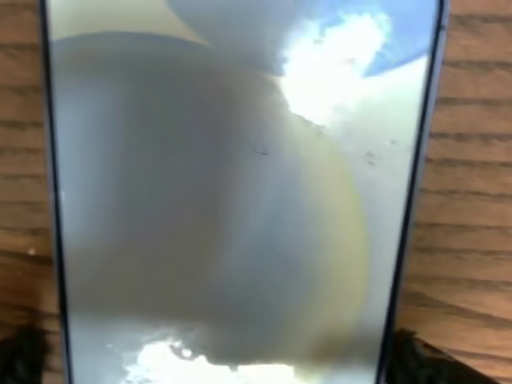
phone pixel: (230, 205)
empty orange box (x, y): Not found
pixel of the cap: Not in frame
